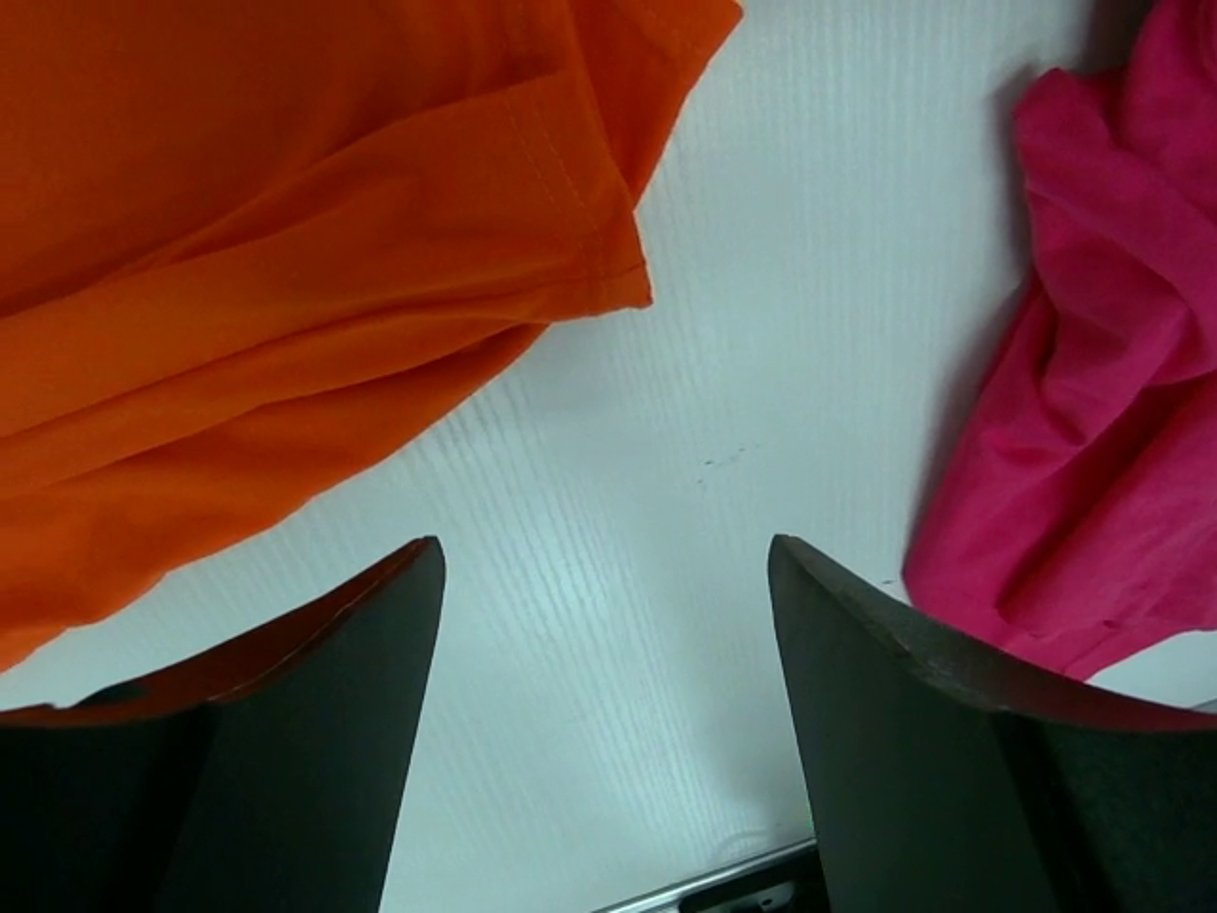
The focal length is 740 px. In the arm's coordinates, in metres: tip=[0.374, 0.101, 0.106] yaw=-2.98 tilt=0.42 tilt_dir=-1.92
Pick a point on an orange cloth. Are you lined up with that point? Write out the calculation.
Orange cloth: at (293, 219)
Going straight down, the gripper lands at: (542, 376)
Error right in the image ≈ -0.060 m
Error up in the image ≈ 0.053 m
Image right, in the arm's axes = (cos(yaw), sin(yaw)) = (cos(-2.98), sin(-2.98)) = (-0.987, -0.161)
Image up, in the arm's axes = (-sin(yaw), cos(yaw)) = (0.161, -0.987)
Move = error right · image right + error up · image up = -0.060 · (-0.987, -0.161) + 0.053 · (0.161, -0.987) = (0.068, -0.043) m
New position = tip + move = (0.374, 0.101) + (0.068, -0.043) = (0.442, 0.058) m
Length of the move = √(0.068² + (-0.043)²) = 0.080 m
Lined up (within 0.02 m)? 0.080 ≥ 0.02, so no
